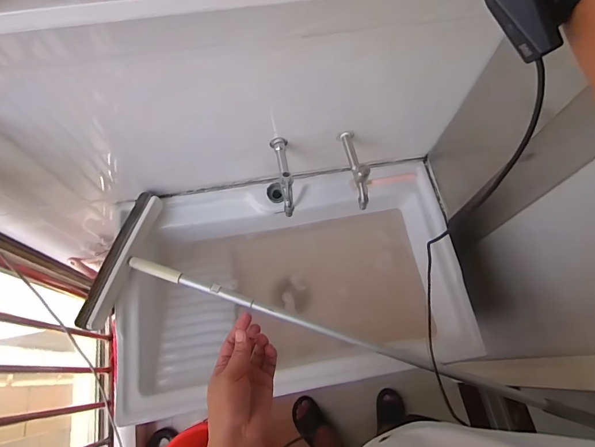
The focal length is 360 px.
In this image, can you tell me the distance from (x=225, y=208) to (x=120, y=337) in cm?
39.9

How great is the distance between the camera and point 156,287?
91.2cm

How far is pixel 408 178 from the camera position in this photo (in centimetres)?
98.3

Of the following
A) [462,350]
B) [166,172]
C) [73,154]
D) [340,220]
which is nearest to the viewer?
[462,350]

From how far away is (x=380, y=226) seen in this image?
97.9cm

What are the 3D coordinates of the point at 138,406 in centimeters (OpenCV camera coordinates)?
(-34.9, 40.1, 78.1)

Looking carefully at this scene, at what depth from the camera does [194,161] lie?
2.961ft

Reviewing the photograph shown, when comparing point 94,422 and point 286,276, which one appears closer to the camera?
point 286,276

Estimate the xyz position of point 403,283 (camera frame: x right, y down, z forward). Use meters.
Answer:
(0.281, 0.158, 0.941)

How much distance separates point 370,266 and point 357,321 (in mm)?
154

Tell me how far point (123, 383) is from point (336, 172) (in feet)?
2.37

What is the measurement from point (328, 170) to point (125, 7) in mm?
681

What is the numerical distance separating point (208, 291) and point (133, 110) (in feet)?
1.50

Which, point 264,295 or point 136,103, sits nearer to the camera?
point 136,103

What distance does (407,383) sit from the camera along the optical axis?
1488 mm

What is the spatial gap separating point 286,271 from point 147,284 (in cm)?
36.9

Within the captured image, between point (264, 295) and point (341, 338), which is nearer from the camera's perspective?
point (341, 338)

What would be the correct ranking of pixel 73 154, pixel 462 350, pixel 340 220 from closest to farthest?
pixel 462 350 < pixel 340 220 < pixel 73 154

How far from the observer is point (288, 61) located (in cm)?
77.4

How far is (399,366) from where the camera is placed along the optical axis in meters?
0.78

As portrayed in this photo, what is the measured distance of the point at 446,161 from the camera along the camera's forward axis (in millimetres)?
879

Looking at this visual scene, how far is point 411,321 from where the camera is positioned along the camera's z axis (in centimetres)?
91.6

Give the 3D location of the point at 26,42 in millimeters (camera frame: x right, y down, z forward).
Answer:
(-722, -480, 947)
